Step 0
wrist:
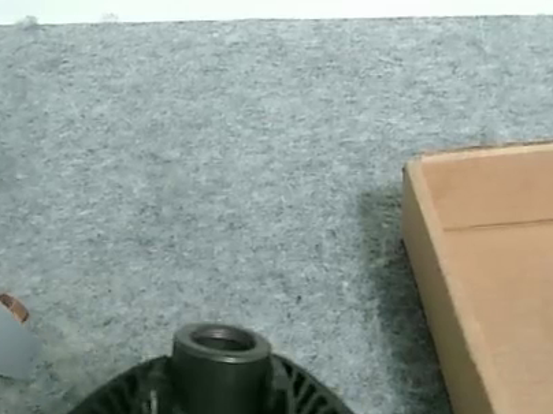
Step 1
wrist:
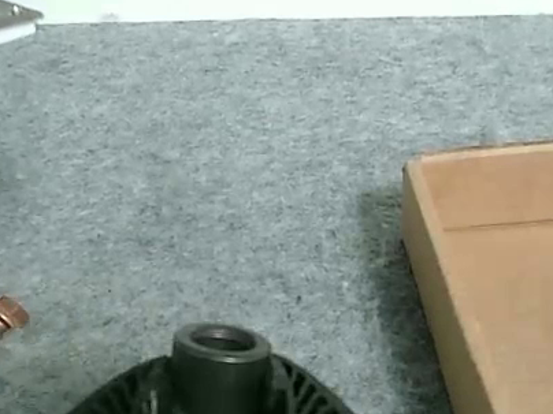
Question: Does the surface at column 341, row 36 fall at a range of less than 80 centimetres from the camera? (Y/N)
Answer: Y

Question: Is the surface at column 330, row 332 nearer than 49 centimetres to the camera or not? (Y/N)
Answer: Y

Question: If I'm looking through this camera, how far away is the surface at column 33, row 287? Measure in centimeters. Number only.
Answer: 25.5

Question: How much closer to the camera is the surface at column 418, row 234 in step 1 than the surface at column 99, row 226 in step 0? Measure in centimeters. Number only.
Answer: 5.4

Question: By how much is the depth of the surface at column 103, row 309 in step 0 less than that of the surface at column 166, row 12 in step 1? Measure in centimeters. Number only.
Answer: 20.2

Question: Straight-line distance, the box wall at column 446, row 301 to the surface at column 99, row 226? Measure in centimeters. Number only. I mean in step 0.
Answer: 16.2

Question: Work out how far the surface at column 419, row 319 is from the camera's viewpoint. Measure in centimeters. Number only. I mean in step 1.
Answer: 23.3

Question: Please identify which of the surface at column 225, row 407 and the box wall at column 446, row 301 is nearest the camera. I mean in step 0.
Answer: surface at column 225, row 407

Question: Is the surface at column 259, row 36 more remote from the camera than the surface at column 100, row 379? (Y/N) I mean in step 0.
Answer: Y

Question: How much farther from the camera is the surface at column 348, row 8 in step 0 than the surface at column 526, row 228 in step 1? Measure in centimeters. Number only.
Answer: 16.2

